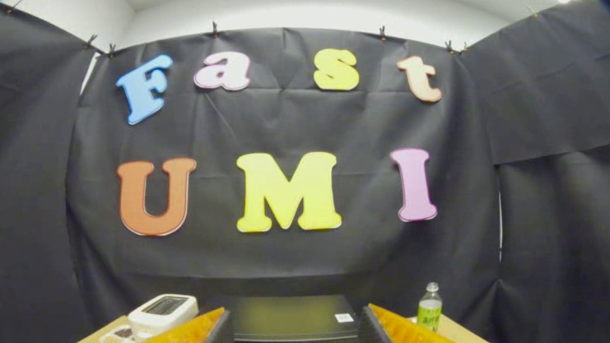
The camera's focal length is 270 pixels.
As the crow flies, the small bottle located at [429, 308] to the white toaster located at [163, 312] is 62.5 centimetres.
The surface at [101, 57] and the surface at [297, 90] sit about 120.4 centimetres from each other.
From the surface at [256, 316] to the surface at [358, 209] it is 57.8 centimetres.
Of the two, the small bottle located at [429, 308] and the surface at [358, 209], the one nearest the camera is the small bottle located at [429, 308].
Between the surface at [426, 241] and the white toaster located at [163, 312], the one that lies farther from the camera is the surface at [426, 241].
